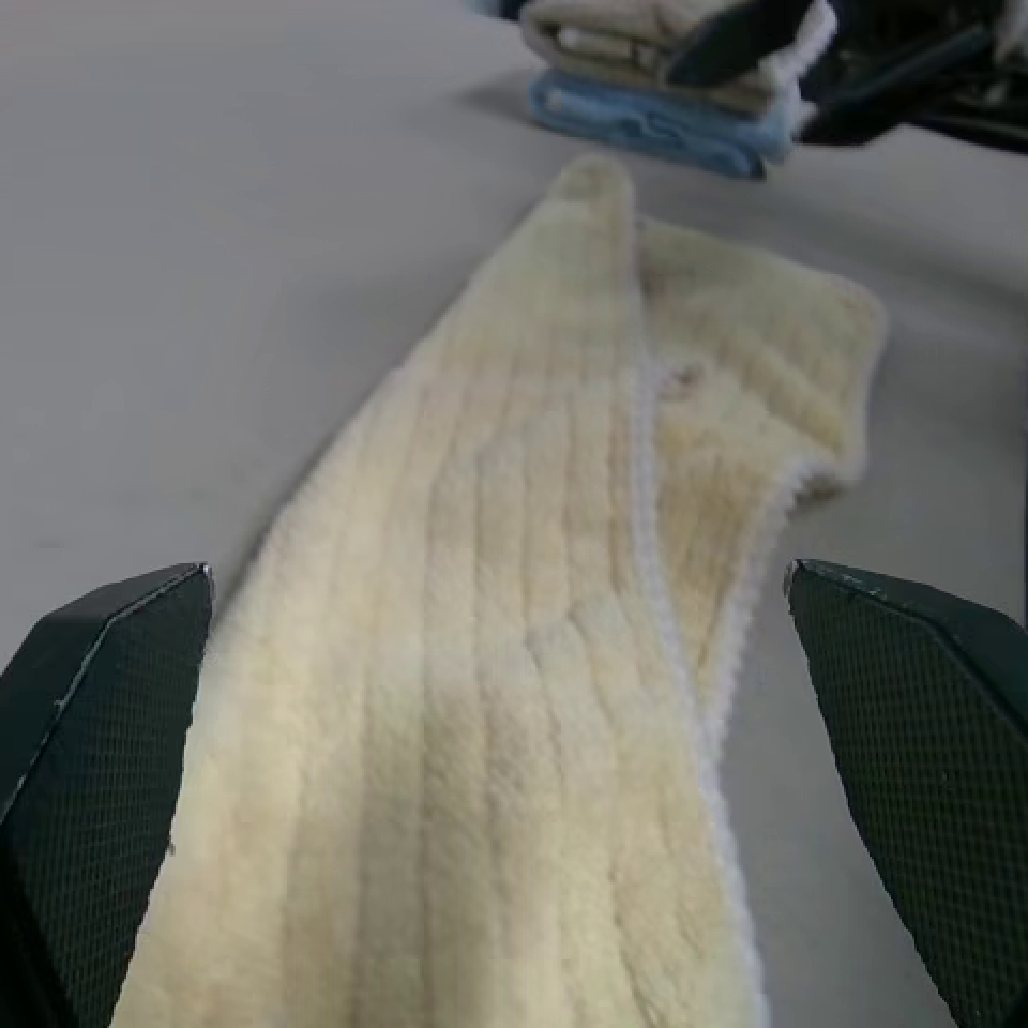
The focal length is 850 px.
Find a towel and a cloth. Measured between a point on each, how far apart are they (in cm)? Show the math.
Towel: at (450, 808), depth ≈ 16.4 cm
Cloth: at (697, 133), depth ≈ 51.8 cm
Difference in the image plane ≈ 33.6 cm
Depth difference = 51.8 - 16.4 = 35.4 cm
Distance = √(difference in the image plane² + depth difference²) = √(33.6² + 35.4²) = 48.8 cm
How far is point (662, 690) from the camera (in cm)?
19.4
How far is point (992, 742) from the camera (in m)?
0.065
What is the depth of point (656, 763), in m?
0.179
